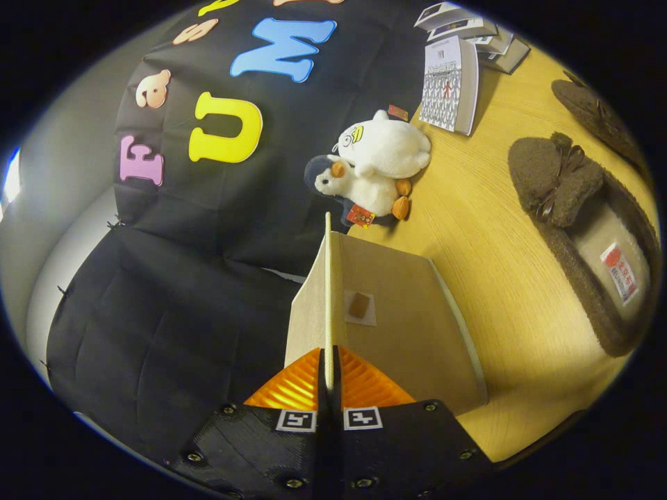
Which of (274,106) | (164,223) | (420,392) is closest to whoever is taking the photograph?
(420,392)

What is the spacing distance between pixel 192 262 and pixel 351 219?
0.86 meters

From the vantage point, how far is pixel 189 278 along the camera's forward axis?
2.861 ft

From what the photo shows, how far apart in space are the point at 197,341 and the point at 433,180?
0.96 meters

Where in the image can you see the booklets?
(451, 87)

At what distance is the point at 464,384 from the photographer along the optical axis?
160mm

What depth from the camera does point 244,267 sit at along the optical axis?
1.02 meters

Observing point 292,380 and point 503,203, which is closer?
point 292,380

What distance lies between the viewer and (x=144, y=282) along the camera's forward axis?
0.76 meters

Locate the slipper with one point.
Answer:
(579, 230)

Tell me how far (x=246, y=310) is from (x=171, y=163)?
80.8cm

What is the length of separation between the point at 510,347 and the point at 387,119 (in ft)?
1.64

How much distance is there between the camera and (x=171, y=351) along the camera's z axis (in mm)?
627

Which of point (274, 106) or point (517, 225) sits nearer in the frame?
point (517, 225)

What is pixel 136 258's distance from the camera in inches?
31.88

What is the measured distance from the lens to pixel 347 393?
8.5cm

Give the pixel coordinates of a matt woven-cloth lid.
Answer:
[328,292]

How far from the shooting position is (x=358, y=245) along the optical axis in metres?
0.28

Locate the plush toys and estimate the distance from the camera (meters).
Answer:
(374,162), 0.403 meters

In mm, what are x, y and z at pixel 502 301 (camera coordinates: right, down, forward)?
(185, 61, 192)

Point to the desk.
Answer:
(489, 230)

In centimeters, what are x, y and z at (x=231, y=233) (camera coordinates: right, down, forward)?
(-46.5, -8.9, 96.3)
